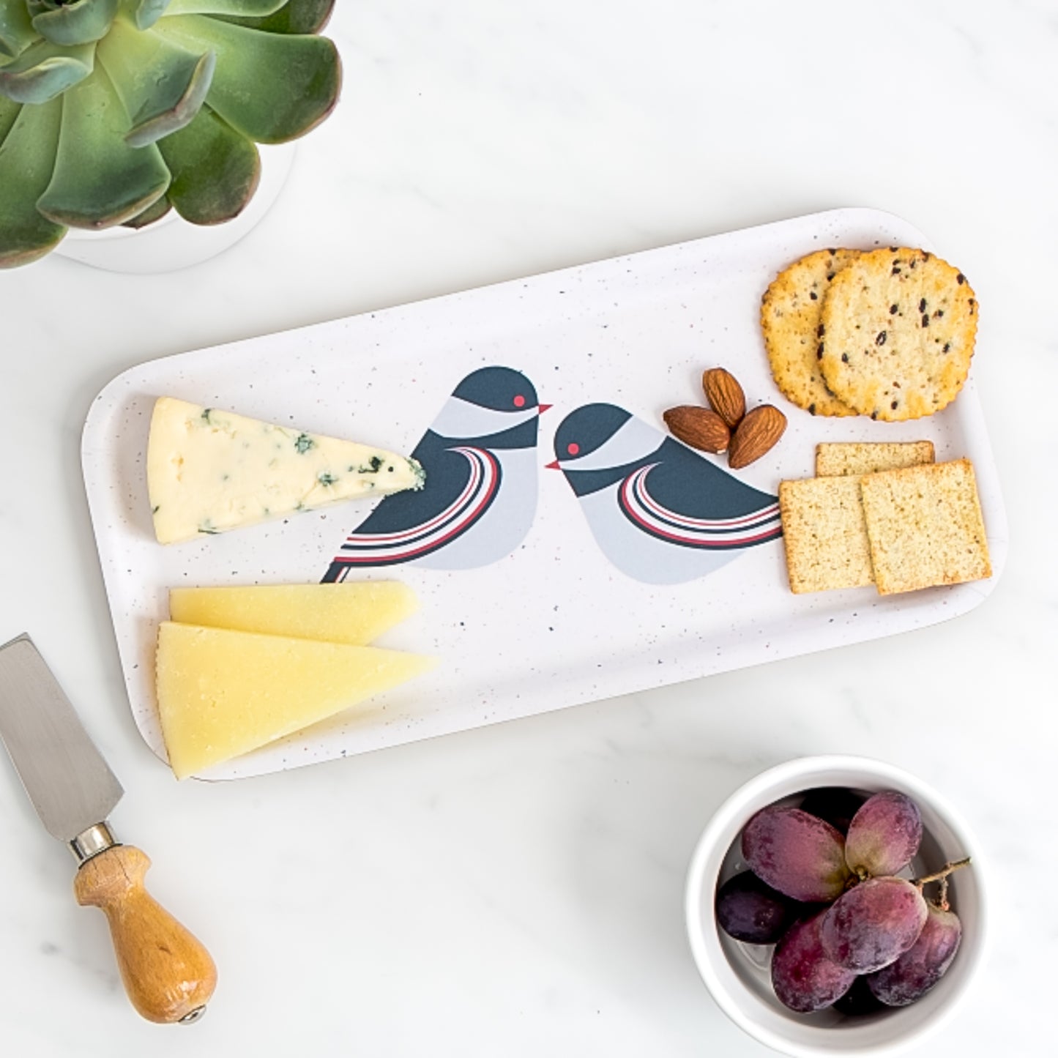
In this photo, of the bunch of grapes at (841, 903) and the round seeded cracker at (898, 333), the one closer to the camera is the bunch of grapes.
The blue cheese wedge at (253, 471) sits 593 millimeters from the camera.
From the look of it, the white rectangular tray at (559, 559) is 602 millimeters from the camera.
The white plant pot at (178, 232) sits 589 millimeters from the camera.
The camera sees the point at (531, 668) at a depth of 602 millimeters.
